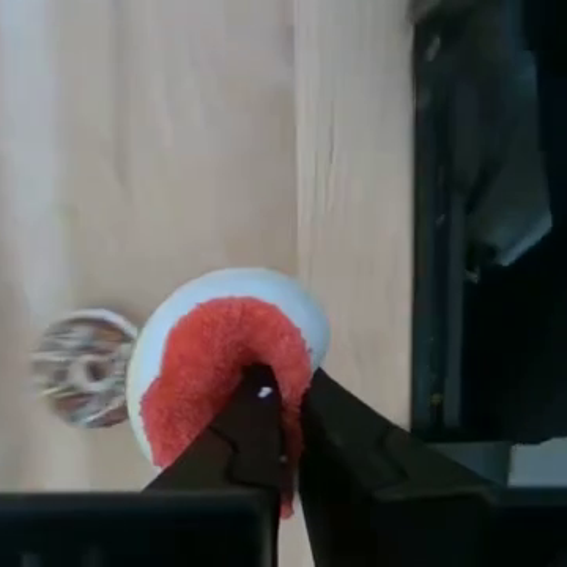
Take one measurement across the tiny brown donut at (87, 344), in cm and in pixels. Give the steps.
Real size ≈ 4.7 cm
Edge pixels: (75, 424), (88, 310)
Apparent size = √((88 - 75)² + (424 - 310)²) = 115 px
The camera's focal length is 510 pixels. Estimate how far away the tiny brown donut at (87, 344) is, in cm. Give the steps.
Depth = focal length × real size / apparent size = 510 × 4.7 / 115 = 20.8 cm
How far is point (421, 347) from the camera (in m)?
0.199
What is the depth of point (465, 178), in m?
0.184
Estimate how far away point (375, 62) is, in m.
0.179
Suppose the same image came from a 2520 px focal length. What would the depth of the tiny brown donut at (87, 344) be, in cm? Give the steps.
Depth = focal length × real size / apparent size = 2520 × 4.7 / 115 = 103.0 cm
